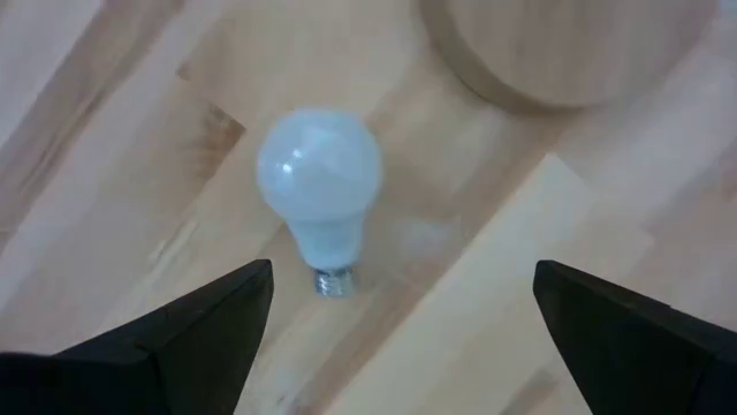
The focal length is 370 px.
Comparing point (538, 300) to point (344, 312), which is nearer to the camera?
point (538, 300)

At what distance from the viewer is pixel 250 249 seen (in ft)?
0.706

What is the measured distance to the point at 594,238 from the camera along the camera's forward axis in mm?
229

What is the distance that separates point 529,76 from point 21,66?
0.255m

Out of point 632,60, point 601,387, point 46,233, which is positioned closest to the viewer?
point 601,387

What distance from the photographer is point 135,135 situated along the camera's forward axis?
7.86 inches

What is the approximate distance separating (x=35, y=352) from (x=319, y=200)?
21.2 centimetres

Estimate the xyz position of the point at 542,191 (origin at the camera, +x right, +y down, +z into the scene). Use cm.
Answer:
(10.2, -1.1, 22.1)

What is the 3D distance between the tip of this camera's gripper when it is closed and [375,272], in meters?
0.115

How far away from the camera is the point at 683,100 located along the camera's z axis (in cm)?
21.8

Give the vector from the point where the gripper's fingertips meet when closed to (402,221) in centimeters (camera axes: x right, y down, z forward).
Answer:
(0.8, -1.3, 10.9)

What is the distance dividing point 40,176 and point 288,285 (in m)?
0.146

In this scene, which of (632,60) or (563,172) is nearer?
(632,60)

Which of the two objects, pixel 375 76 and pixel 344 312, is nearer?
pixel 375 76

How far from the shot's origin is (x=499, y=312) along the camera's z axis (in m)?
0.234

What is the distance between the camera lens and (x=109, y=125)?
198mm

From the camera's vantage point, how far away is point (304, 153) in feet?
0.525

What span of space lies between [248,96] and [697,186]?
0.274 m

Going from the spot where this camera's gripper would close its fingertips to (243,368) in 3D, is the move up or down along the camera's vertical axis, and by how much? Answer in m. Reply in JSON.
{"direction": "down", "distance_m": 0.018}

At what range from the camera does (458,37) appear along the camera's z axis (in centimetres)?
17.2

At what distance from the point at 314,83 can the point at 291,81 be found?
0.012 metres

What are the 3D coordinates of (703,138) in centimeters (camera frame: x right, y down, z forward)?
(20.1, -4.4, 22.3)

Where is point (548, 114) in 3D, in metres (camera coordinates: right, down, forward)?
(0.102, -0.055, 0.213)

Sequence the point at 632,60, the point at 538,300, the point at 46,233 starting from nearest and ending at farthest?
the point at 538,300 → the point at 632,60 → the point at 46,233

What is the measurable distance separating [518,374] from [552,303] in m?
0.174

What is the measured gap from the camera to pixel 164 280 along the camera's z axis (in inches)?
8.47

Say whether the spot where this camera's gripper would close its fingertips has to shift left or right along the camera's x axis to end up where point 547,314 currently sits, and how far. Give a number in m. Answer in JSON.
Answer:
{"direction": "right", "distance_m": 0.037}
